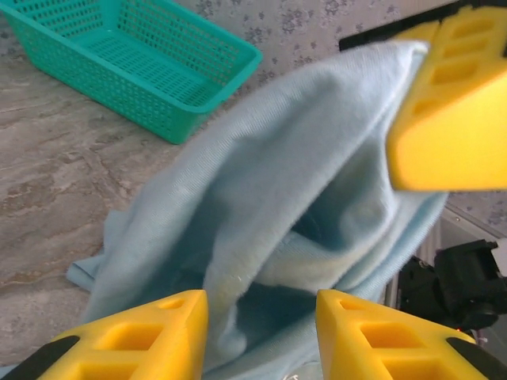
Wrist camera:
1. What's the lateral misalignment of the cloth @ column 277, row 209 relative to the jaws in cm?
Right 0.4 cm.
2. how much up/down does the arm need to go, in the gripper's own frame, to face the cloth @ column 277, row 209 straight on
Answer in cm.
Up 3.2 cm.
